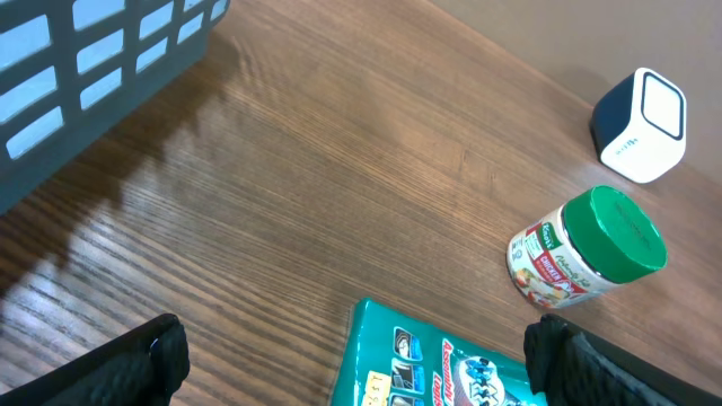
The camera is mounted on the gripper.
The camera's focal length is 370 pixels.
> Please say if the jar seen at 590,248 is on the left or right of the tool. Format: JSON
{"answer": "right"}
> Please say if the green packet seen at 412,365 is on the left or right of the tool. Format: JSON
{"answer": "right"}
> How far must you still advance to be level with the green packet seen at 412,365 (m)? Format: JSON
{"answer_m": 0.066}
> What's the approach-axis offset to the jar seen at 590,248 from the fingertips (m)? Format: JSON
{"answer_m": 0.127}
